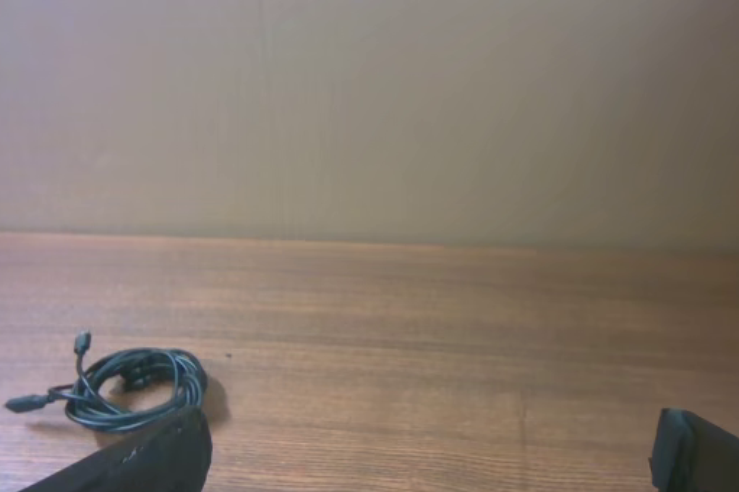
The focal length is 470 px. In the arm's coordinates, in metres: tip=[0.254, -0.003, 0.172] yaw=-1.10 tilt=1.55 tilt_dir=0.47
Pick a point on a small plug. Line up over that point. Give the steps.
Small plug: at (25, 404)
Spot straight below the gripper: below the picture
Offset right in the picture ≈ -0.299 m
Offset up in the picture ≈ 0.185 m
Picture right, in the arm's axes = (cos(yaw), sin(yaw)) = (cos(-1.10), sin(-1.10)) = (0.454, -0.891)
Picture up, in the arm's axes = (-sin(yaw), cos(yaw)) = (0.891, 0.454)
Move = offset right * picture right + offset up * picture up = -0.299 * (0.454, -0.891) + 0.185 * (0.891, 0.454) = (0.029, 0.350) m
Goal = tip + move = (0.254, -0.003) + (0.029, 0.350) = (0.283, 0.347) m
Length of the move = sqrt(0.029^2 + 0.350^2) = 0.351 m
Already lined up (within 0.02 m)? 0.351 >= 0.02, so no
